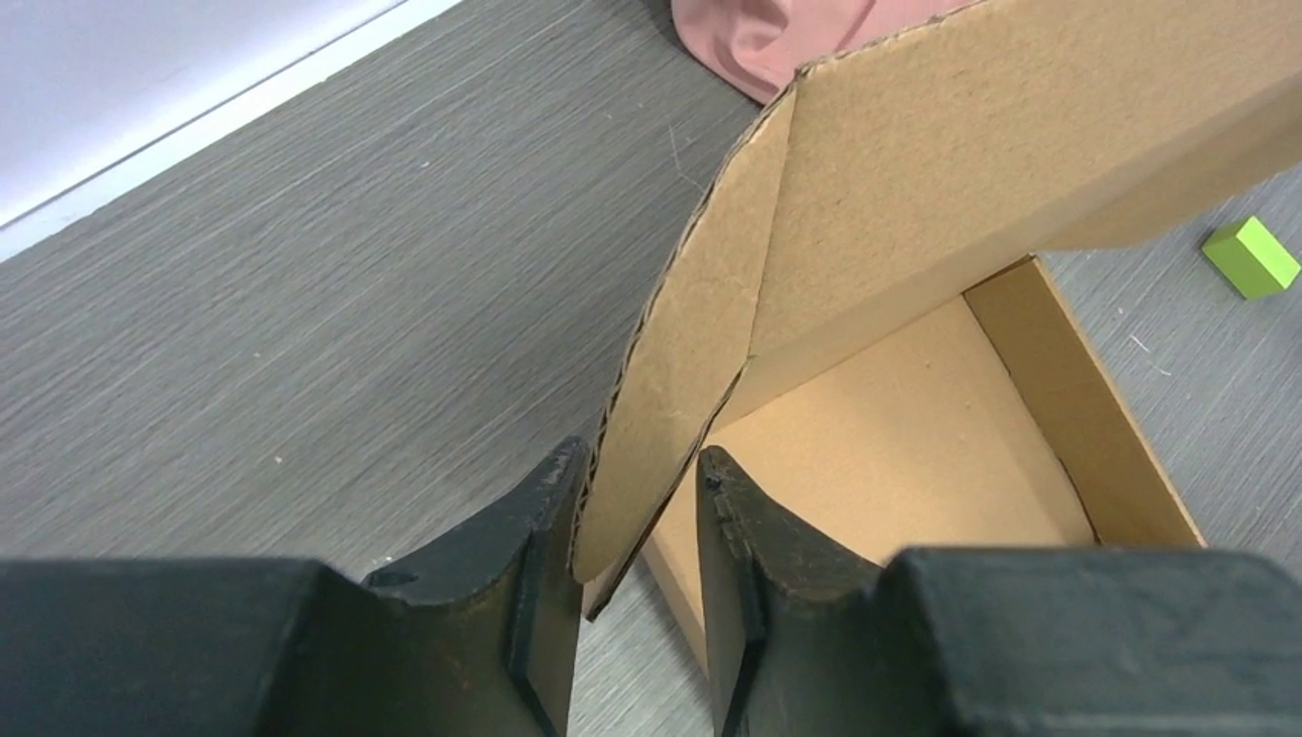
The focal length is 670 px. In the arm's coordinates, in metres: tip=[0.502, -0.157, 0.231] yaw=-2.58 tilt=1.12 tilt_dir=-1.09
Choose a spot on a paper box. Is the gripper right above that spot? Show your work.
Paper box: at (865, 218)
Spot straight below the gripper: (639, 452)
Offset right in the image ≈ 0.028 m
Offset up in the image ≈ 0.031 m
Image right, in the arm's axes = (cos(yaw), sin(yaw)) = (cos(-2.58), sin(-2.58)) = (-0.846, -0.533)
Image up, in the arm's axes = (-sin(yaw), cos(yaw)) = (0.533, -0.846)
Move = offset right × image right + offset up × image up = 0.028 × (-0.846, -0.533) + 0.031 × (0.533, -0.846) = (-0.007, -0.041) m
New position = tip + move = (0.502, -0.157) + (-0.007, -0.041) = (0.495, -0.198) m
Distance to move = √((-0.007)² + (-0.041)²) = 0.042 m
Lined up (within 0.02 m)? 0.042 ≥ 0.02, so no
